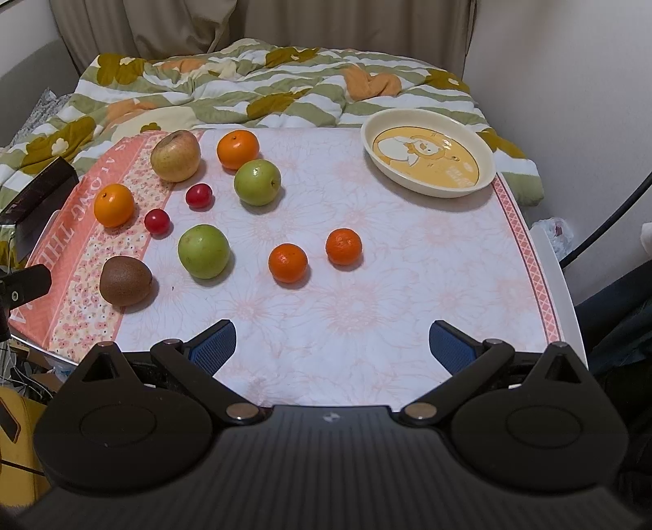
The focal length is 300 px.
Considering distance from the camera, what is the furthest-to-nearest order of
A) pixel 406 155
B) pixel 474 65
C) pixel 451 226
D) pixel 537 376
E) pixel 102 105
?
pixel 474 65 > pixel 102 105 > pixel 406 155 > pixel 451 226 > pixel 537 376

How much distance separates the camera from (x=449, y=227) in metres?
0.346

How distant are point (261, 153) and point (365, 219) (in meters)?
0.184

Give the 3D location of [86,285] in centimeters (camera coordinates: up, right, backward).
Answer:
(-4.1, -29.3, -27.8)

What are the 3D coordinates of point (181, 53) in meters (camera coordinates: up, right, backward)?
(0.973, -0.729, -1.133)

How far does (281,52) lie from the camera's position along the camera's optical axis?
108.9 centimetres

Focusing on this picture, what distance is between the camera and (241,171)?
32.7 cm

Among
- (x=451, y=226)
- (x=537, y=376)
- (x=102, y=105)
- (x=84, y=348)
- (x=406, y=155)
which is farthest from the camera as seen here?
(x=102, y=105)

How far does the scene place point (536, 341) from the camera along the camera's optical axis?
25.5 centimetres

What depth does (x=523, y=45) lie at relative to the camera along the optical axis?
0.717 metres

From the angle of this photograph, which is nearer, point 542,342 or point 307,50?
point 542,342

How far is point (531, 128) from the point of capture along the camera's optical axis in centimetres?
80.5

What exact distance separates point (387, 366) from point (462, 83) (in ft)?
4.076

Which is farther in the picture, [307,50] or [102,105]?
[307,50]

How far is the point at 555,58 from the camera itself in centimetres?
58.8

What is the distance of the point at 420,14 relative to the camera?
1108mm

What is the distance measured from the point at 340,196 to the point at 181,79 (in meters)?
0.969

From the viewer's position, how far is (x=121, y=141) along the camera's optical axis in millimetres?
442

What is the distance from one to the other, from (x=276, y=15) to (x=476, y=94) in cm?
101.3

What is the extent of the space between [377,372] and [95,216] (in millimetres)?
378

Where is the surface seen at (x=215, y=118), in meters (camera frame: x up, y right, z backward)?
(0.384, -0.332, -0.782)

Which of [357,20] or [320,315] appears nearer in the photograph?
[320,315]

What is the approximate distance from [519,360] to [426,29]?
164.3cm
